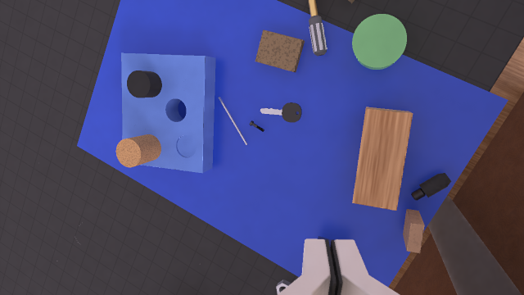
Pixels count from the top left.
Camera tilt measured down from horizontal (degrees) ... 71
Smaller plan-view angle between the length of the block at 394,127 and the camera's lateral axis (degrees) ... 85
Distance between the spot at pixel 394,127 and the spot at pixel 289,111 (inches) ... 5.2
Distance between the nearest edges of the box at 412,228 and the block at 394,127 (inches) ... 0.7
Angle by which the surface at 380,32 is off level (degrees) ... 0
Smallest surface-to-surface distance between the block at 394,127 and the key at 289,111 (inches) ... 3.1
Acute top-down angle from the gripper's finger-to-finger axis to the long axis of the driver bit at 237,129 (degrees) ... 57
